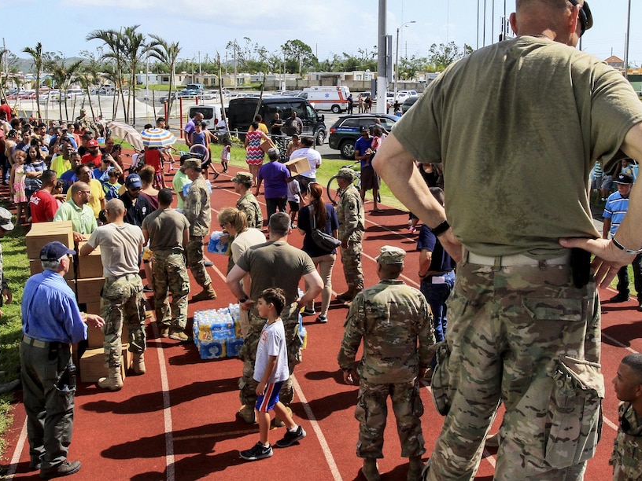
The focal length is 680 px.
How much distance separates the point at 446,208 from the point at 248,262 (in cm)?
429

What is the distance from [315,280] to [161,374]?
2723mm

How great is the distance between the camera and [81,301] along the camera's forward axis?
8.72 meters

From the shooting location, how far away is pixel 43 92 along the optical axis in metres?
70.3

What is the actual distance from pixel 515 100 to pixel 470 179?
0.34 metres

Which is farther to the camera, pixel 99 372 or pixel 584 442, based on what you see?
pixel 99 372

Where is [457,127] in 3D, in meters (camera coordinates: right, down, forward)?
(0.55, -0.45, 2.76)

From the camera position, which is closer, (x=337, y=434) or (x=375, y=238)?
(x=337, y=434)

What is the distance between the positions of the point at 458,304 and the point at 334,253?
734 centimetres

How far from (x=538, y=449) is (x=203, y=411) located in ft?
17.5

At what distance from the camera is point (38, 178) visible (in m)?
14.6

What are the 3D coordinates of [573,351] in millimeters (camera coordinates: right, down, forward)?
(962, 424, 2633)

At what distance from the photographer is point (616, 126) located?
7.75 feet

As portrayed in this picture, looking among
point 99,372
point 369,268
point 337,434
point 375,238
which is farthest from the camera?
point 375,238

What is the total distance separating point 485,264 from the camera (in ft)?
9.04

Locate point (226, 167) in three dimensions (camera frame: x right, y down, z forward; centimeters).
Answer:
(-341, -264, 2432)

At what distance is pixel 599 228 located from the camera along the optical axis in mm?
18250

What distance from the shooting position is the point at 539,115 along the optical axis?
2.54 meters

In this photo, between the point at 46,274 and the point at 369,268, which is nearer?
the point at 46,274

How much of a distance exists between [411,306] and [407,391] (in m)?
0.77

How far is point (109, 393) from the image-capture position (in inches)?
312

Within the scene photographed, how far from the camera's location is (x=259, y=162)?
19678 millimetres

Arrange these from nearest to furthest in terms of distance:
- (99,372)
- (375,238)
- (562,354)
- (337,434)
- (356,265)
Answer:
(562,354)
(337,434)
(99,372)
(356,265)
(375,238)
